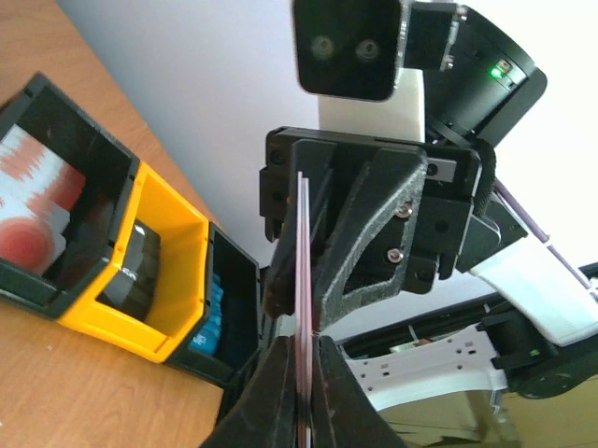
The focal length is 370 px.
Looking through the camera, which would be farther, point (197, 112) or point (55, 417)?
point (197, 112)

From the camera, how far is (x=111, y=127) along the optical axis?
500 millimetres

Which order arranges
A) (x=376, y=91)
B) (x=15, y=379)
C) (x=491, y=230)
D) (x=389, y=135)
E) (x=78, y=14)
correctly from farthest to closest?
(x=78, y=14), (x=15, y=379), (x=491, y=230), (x=389, y=135), (x=376, y=91)

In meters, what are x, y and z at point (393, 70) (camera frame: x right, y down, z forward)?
(0.038, -0.060, 0.142)

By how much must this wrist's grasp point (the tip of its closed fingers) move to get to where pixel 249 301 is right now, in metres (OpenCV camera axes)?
(-0.068, 0.076, 0.432)

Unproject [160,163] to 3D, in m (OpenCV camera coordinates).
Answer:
(-0.213, -0.096, 0.572)

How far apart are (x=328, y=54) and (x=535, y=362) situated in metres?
0.400

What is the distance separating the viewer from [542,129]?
1.904ft

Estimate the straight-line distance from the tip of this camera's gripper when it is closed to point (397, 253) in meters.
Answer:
0.077

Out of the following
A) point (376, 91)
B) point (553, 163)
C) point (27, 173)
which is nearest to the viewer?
point (376, 91)

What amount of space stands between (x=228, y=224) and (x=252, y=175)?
120 mm

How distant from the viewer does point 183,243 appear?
1.532 ft

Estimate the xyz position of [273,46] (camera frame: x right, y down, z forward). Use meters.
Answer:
(-0.035, -0.275, 0.558)

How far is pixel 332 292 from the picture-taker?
108 millimetres

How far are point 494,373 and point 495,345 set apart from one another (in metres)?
0.035

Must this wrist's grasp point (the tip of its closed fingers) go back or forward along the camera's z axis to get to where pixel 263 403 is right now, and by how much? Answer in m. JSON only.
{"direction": "back", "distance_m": 0.033}

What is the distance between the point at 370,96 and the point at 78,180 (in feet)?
1.162

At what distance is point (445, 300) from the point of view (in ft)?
2.633

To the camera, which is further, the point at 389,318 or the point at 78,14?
the point at 389,318

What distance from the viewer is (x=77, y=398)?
1.048ft

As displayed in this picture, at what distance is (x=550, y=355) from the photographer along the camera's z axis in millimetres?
374

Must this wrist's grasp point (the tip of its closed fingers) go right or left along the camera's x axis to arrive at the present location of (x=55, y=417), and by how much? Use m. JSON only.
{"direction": "left", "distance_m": 0.200}

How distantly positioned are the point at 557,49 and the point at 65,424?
0.742 metres

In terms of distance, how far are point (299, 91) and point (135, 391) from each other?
18.77 inches

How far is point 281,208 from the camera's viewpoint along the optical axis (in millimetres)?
188

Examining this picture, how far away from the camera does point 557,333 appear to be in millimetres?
353

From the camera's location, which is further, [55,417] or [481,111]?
[55,417]
